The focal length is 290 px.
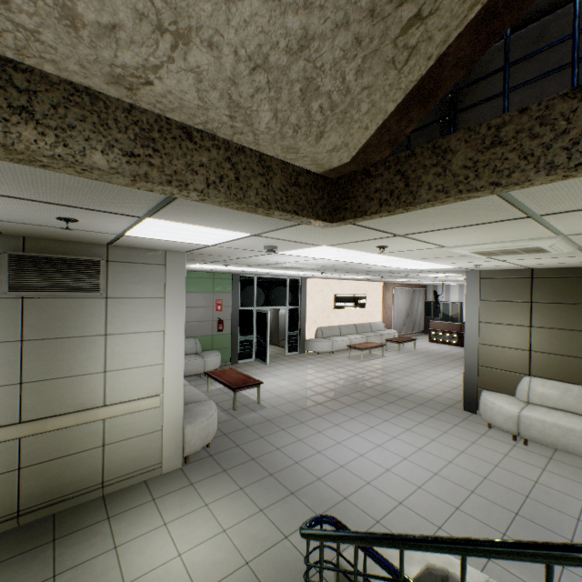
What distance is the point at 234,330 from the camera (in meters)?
10.6

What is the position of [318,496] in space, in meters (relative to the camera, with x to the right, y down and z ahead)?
(0.37, 2.75, 3.90)

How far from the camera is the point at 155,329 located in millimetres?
4223

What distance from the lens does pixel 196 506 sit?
3.67 m

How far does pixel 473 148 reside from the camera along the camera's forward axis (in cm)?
130

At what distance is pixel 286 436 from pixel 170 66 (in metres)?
5.66

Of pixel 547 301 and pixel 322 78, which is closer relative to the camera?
pixel 322 78

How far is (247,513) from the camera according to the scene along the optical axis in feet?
11.7

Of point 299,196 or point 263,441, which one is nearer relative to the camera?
point 299,196

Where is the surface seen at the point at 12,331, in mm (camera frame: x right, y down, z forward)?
(-3135, 455, 3273)

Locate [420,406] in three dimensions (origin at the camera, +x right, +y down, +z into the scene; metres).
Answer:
(3.15, 2.79, 7.06)

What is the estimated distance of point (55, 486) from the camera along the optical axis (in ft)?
11.6

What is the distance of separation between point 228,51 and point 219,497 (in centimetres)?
459

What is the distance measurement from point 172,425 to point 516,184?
4.84m

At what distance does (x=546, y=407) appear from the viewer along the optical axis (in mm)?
5520

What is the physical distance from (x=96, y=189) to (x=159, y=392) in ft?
11.3

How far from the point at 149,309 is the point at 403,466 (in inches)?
180

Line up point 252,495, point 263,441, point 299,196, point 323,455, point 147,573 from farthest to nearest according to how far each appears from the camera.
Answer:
point 263,441 > point 323,455 > point 252,495 > point 147,573 > point 299,196

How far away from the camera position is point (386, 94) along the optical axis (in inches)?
54.5

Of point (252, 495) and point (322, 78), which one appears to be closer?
point (322, 78)

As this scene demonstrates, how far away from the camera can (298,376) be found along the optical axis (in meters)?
9.22

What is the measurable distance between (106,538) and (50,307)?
8.74 feet

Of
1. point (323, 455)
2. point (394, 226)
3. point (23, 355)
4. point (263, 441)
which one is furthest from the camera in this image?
point (263, 441)
